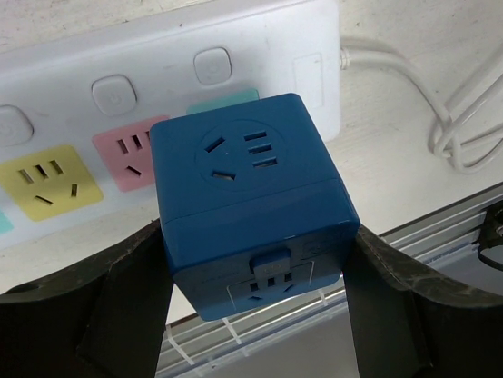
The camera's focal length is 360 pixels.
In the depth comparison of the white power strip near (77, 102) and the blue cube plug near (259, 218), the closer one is the blue cube plug.
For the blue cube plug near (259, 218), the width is 5.7 centimetres.
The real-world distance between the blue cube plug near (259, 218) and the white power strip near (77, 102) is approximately 9.1 centimetres.
